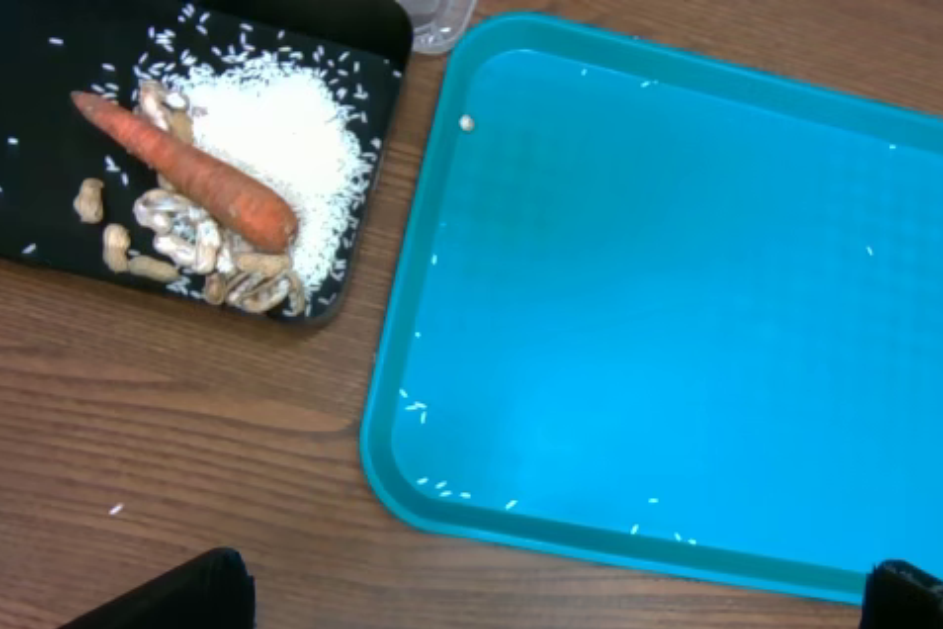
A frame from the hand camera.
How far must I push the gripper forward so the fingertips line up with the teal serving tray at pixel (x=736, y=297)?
Around 0.289m
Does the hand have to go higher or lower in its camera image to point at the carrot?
Up
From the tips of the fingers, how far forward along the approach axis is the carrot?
Around 0.256m
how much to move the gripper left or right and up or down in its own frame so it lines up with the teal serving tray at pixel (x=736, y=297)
0.104m right; 0.064m down
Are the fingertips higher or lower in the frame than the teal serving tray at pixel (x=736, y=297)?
Lower
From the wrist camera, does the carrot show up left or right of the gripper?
Left
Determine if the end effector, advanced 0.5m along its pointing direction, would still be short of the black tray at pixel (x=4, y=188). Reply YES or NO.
NO
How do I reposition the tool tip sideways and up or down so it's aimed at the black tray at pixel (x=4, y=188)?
0.291m left; 0.005m up
